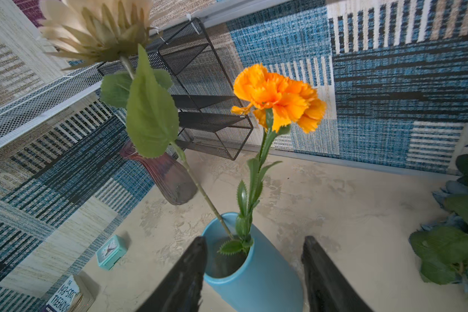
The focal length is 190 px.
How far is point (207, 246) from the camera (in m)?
0.226
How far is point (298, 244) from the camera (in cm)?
38.6
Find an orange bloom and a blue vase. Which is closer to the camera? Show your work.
Orange bloom: pixel (269, 90), depth ≈ 13.1 cm
Blue vase: pixel (263, 286), depth ≈ 21.1 cm
Compare the depths: 13.1 < 21.1
Answer: orange bloom
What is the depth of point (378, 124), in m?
0.408
